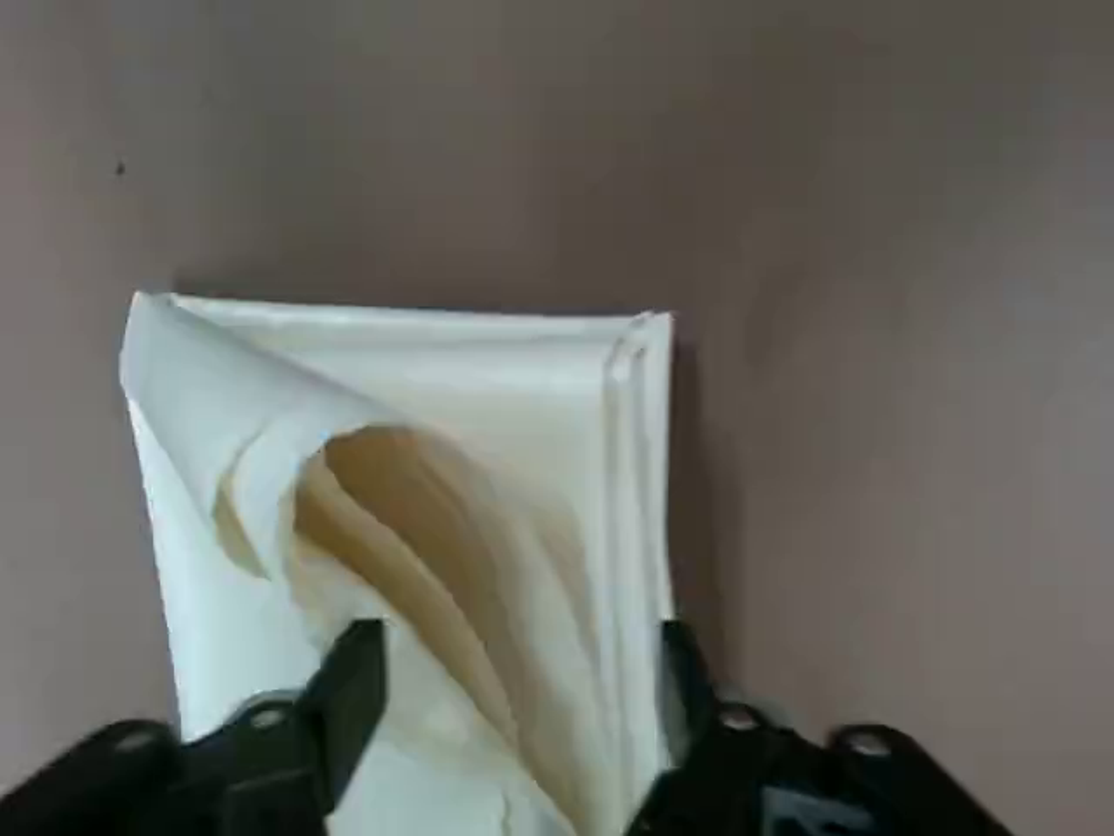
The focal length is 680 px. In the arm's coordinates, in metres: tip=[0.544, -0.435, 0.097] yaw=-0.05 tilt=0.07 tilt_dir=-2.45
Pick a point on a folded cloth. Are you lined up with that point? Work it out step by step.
Folded cloth: pixel (524, 357)
Where the gripper would land: (549, 542)
Gap right in the image ~ -0.007 m
Gap up in the image ~ 0.061 m
Image right, in the arm's axes = (cos(yaw), sin(yaw)) = (cos(-0.05), sin(-0.05)) = (0.999, -0.050)
Image up, in the arm's axes = (-sin(yaw), cos(yaw)) = (0.050, 0.999)
Move = gap right * image right + gap up * image up = -0.007 * (0.999, -0.050) + 0.061 * (0.050, 0.999) = (-0.004, 0.061) m
Goal = tip + move = (0.544, -0.435) + (-0.004, 0.061) = (0.540, -0.374) m
Length of the move = sqrt((-0.004)**2 + 0.061**2) = 0.061 m
Lined up (within 0.02 m)? 0.061 >= 0.02, so no
